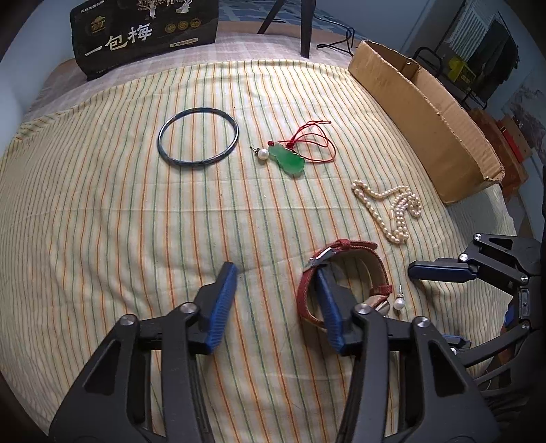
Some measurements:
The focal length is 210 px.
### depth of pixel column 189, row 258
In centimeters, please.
around 11.8 centimeters

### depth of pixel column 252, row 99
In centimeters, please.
around 18.7 centimeters

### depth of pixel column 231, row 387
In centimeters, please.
around 9.1 centimeters

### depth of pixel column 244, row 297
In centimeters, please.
around 11.6 centimeters

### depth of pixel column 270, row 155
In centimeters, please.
around 15.9 centimeters

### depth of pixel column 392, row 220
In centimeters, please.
around 15.3 centimeters

